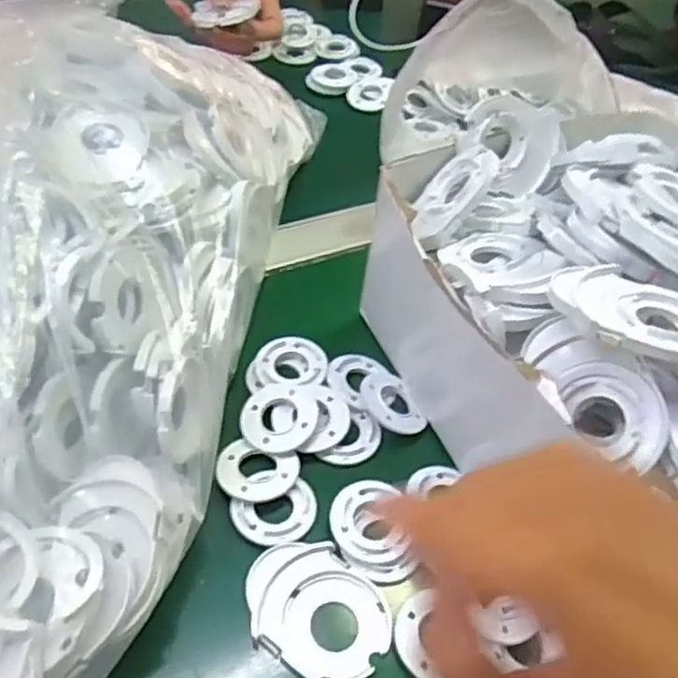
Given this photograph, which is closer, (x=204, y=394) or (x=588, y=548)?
(x=588, y=548)

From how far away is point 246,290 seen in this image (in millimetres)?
410

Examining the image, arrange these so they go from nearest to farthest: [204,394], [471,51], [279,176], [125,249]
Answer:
[125,249]
[204,394]
[279,176]
[471,51]

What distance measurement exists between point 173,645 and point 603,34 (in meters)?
0.72

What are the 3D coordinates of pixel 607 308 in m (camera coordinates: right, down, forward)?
(0.112, -0.013, 0.278)

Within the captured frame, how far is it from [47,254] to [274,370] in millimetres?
155

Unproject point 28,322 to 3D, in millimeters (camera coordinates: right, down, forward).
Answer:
(-130, -7, 280)

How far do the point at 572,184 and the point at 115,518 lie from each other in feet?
0.90

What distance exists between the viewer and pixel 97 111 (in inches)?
14.79

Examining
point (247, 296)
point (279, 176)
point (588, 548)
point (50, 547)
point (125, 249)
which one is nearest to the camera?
point (588, 548)

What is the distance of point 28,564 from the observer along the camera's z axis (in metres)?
0.28

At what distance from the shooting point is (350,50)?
67.6 centimetres

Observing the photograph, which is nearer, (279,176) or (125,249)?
(125,249)

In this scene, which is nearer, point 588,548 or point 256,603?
point 588,548

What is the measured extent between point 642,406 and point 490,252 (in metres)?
0.11

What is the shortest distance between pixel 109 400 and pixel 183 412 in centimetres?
4.3

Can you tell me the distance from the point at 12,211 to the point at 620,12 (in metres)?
0.71

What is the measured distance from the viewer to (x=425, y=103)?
625 millimetres

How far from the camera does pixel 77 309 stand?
0.30 metres

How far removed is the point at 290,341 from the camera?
420mm

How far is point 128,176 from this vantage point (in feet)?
1.16

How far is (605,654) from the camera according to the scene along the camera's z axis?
14.6 cm

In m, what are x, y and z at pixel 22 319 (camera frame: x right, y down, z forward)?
(-0.129, -0.008, 0.273)
